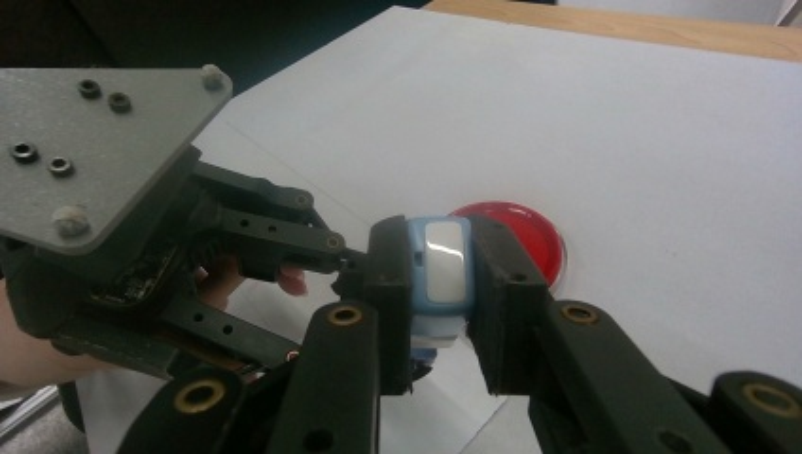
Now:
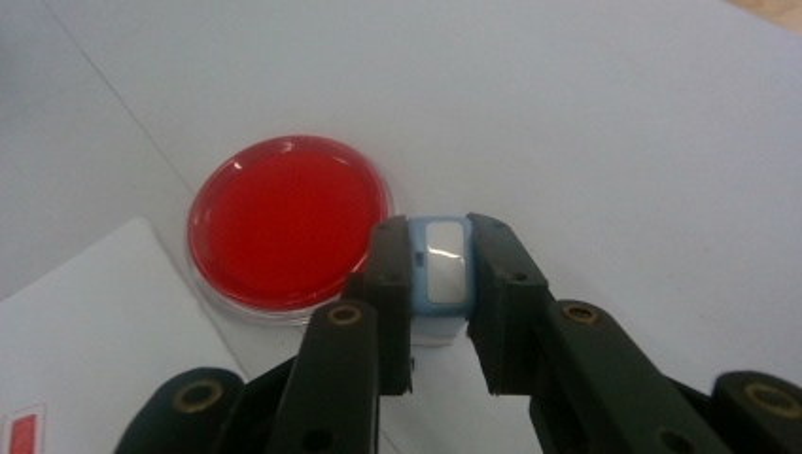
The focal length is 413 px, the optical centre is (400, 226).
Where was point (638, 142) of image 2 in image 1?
[739, 169]
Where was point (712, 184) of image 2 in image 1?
out of view
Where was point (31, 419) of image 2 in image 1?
hidden
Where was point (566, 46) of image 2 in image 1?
[654, 115]
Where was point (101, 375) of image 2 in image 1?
hidden
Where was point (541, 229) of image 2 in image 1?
[679, 240]
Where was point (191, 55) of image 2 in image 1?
[378, 170]
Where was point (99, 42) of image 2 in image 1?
[315, 173]
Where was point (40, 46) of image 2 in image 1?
[280, 182]
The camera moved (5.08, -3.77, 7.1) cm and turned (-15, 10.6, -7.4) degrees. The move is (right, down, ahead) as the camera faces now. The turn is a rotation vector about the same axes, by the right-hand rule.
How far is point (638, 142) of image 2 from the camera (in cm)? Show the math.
Match in image 1: (739, 169)
Lens distortion: small
With the camera's turn undone = (739, 169) rotated by (15, -10.6, 7.4) degrees = (651, 105)
Parallax in y = 105 - 142 = -37 px
Pixels from centre = 105 - 226 = -121 px
Depth = (focal length * move down - pixels from centre * move ahead) / parallax = (413 * (-3.77) - (-121) * 7.1) / (-37) = (-1557.01 - (-859.1)) / (-37) = -697.91 / (-37) = 18.9 cm
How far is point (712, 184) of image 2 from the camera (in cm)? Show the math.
Match in image 1: out of view, so can't triangulate
Depth by eye ≈ 17.8 cm
